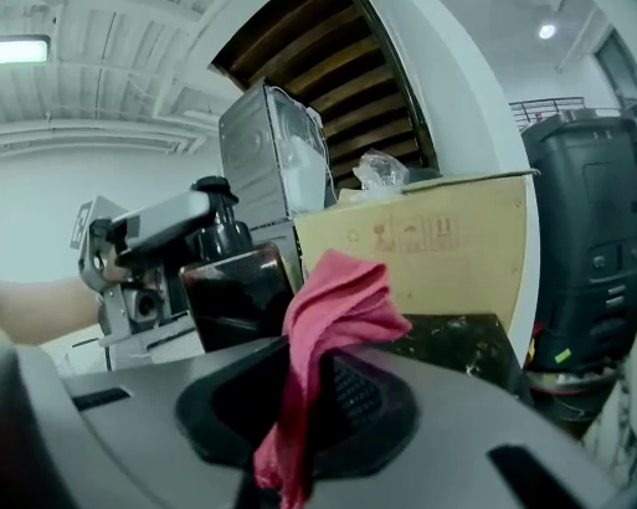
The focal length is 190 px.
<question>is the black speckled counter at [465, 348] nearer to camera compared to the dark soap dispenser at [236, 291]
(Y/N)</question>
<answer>N.</answer>
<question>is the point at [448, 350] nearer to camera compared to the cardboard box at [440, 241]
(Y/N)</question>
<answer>Y.</answer>
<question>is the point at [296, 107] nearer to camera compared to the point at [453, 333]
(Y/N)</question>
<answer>N.</answer>
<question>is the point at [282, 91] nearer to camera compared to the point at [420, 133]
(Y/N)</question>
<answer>Y.</answer>
